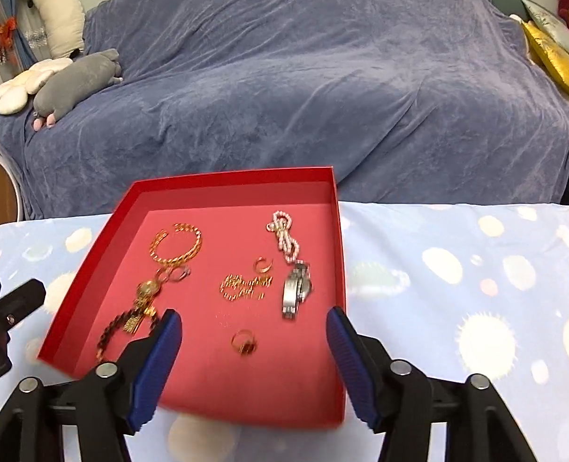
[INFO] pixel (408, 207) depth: 32.1 cm
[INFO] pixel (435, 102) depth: 63.1 cm
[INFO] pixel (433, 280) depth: 24.5 cm
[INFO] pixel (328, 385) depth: 18.9 cm
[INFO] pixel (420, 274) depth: 25.1 cm
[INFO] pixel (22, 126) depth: 74.7 cm
